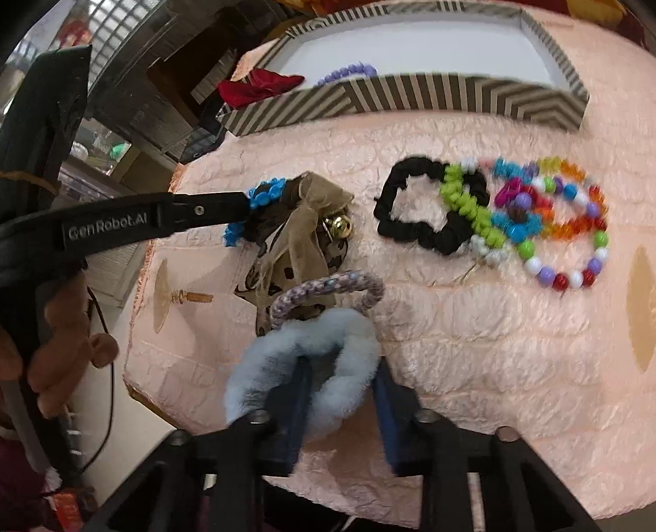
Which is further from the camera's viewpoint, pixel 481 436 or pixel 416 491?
pixel 416 491

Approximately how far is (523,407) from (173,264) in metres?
0.291

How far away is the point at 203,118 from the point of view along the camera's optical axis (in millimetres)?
324

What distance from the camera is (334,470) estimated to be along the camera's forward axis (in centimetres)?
11.5

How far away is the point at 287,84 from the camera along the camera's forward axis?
0.818ft

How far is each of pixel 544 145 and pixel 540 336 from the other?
0.423ft

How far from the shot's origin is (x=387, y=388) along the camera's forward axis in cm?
8.9

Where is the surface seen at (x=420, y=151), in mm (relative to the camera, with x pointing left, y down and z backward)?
(-60, -78, -163)

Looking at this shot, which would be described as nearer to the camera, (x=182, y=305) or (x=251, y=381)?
(x=251, y=381)

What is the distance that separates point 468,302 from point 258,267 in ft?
0.339

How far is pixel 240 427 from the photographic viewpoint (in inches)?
2.59

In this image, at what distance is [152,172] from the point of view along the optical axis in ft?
5.299

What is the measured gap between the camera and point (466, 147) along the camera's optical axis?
150 millimetres

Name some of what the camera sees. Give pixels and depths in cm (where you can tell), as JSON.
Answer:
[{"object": "lilac braided hair tie", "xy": [329, 290]}, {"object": "small gold bell", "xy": [338, 225], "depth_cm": 14.8}, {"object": "black scrunchie", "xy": [422, 204], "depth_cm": 15.0}, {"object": "fluffy light-blue scrunchie", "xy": [307, 353], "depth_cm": 10.6}]

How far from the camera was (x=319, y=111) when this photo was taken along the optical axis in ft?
0.677

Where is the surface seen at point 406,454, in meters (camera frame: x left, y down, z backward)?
(-0.022, 0.052, -0.060)

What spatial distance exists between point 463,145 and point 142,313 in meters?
0.324

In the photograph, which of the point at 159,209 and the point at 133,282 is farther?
the point at 133,282
